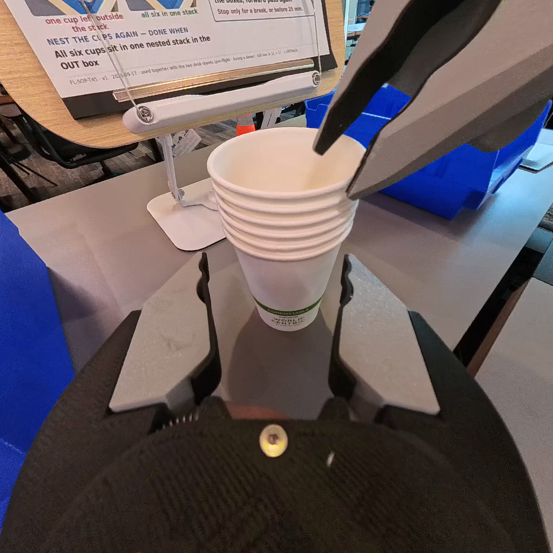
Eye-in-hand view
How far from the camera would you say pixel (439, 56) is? I'd say 10.3 centimetres.
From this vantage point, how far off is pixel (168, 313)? About 8.7 centimetres.
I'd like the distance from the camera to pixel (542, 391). It's 18.3 centimetres away.
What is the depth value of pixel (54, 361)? Its depth is about 17.9 centimetres.
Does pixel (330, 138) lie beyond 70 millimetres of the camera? Yes.
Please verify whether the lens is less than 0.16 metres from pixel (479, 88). Yes.
